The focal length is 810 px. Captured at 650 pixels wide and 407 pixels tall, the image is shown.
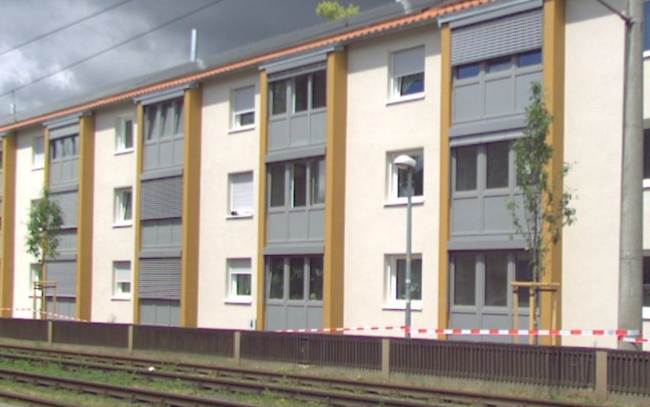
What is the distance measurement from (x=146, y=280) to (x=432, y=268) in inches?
490

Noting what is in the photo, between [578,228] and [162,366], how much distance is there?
927 cm

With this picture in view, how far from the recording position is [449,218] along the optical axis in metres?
19.2

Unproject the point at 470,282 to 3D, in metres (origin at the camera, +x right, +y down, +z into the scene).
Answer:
(3.60, 1.90, 19.62)

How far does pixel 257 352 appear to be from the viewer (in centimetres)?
1598

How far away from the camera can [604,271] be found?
54.8 feet

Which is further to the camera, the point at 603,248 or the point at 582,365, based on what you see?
the point at 603,248

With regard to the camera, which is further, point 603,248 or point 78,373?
point 603,248

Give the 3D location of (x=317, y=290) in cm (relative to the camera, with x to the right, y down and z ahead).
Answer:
(-21, 256, 2439)

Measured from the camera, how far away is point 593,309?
55.1 ft

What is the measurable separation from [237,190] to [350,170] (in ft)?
16.9

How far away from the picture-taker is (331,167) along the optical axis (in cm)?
2213

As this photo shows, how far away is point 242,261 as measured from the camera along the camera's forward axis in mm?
25384

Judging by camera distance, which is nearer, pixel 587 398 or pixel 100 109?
pixel 587 398

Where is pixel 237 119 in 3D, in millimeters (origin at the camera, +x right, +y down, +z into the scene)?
(-2798, -2608, 26503)

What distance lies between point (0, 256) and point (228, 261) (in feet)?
49.7

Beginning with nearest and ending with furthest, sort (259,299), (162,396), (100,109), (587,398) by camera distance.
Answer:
(587,398)
(162,396)
(259,299)
(100,109)

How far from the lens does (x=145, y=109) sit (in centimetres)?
2904

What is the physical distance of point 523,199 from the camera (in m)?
17.8

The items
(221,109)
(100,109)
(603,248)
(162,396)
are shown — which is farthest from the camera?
(100,109)

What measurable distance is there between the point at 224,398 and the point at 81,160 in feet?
70.3

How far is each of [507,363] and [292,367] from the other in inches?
189

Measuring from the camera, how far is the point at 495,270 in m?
19.9
